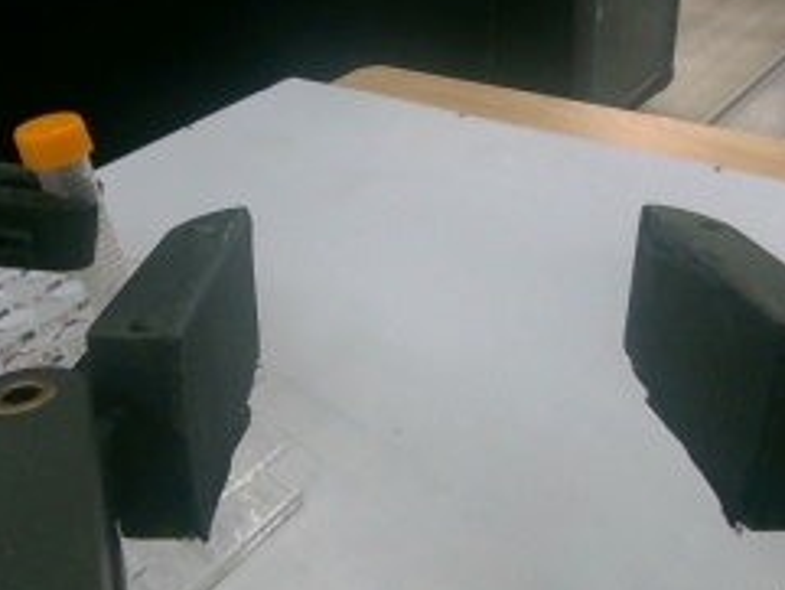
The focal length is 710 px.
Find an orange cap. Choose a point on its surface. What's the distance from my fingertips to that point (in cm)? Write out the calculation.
Where the fingertips would meet: pixel (449, 309), depth: about 11.2 cm
Orange cap: pixel (50, 135), depth: about 21.9 cm
Forward = object depth - fingertip depth = 21.9 - 11.2 = 10.7 cm
Right of the fingertips: about -11.5 cm
Down from the fingertips: about -4.7 cm
Total distance = sqrt(forward^2 + right^2 + down^2) = sqrt(10.7^2 + (-11.5)^2 + (-4.7)^2) = 16.4 cm
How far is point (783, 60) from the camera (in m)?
2.40
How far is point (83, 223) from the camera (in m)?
0.23
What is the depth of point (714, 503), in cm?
25.7
